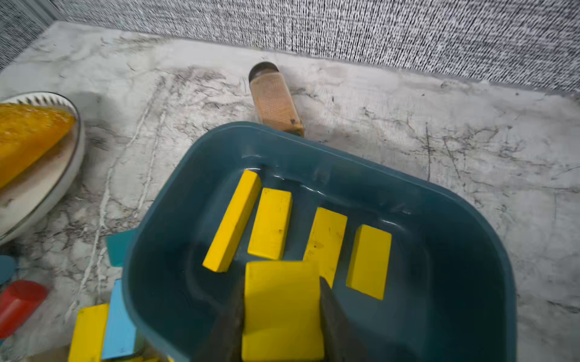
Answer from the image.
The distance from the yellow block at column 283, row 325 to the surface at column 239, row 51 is 35.7 cm.
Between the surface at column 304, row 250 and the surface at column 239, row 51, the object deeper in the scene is the surface at column 239, row 51.
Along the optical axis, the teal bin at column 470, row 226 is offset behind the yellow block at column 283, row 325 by 7.0 cm.
